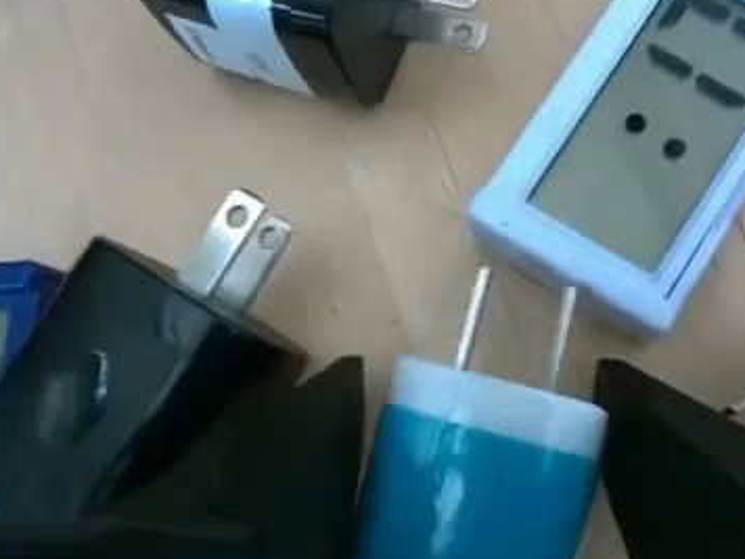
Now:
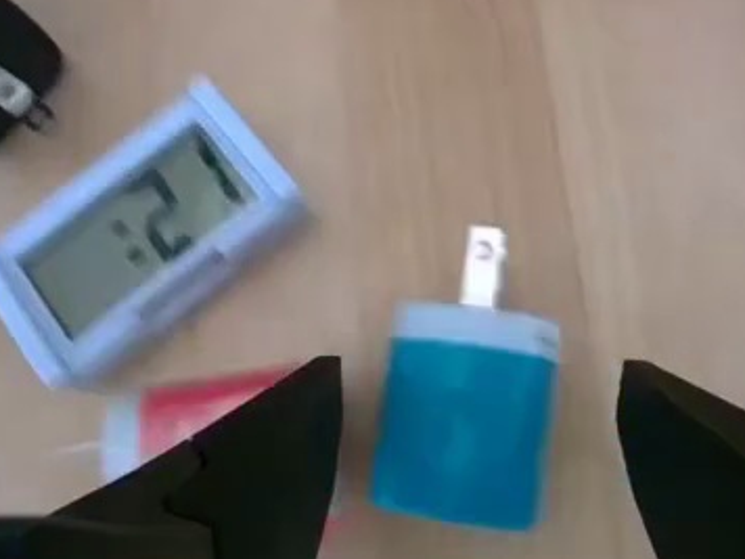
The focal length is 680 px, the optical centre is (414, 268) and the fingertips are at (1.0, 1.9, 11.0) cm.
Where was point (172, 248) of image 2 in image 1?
[730, 122]
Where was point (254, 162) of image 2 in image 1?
out of view
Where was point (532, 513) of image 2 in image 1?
out of view
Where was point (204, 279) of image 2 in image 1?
out of view
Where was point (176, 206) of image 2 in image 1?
[697, 77]
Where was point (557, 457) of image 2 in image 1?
out of view
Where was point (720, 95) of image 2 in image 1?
out of view
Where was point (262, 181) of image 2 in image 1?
out of view
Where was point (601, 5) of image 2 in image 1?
out of view
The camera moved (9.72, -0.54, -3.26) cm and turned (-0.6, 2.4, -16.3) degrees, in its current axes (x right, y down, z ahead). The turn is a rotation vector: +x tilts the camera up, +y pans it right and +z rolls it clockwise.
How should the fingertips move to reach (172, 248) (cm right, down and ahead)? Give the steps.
In image 1: (730, 122)
Lens distortion: small
Without the rotation = (730, 122) rotated by (0.6, -2.4, 16.3) degrees = (725, 207)
Shift in x = 725 - 172 = 553 px
Pixels from centre = 725 - 414 = 311 px
Depth = (focal length * move right - pixels from centre * move ahead) / shift = (680 * 9.72 - 311 * (-3.26)) / 553 = (6609.6 - (-1013.86)) / 553 = 7623.46 / 553 = 13.8 cm
Right of the camera = (x - centre x) * depth / focal length = (172 - 414) * 13.8 / 680 = -4.9 cm
Down from the camera = (y - centre y) * depth / focal length = (248 - 268) * 13.8 / 680 = -0.4 cm
Offset = (right, down, depth) - fingertips = (-4.9, -0.4, 13.8) - (1.0, 1.9, 11.0) = (-5.9, -2.3, 2.8) cm
Between the fingers? no
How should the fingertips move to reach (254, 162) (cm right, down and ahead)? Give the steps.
In image 1: out of view, so can't triangulate
Estimated depth ~ 14.0 cm
Right of the camera = (x - centre x) * depth / focal length = (254 - 414) * 14.0 / 680 = -3.3 cm
Down from the camera = (y - centre y) * depth / focal length = (162 - 268) * 14.0 / 680 = -2.2 cm
Offset = (right, down, depth) - fingertips = (-3.3, -2.2, 14.0) - (1.0, 1.9, 11.0) = (-4.3, -4.1, 3.0) cm
Between the fingers? no
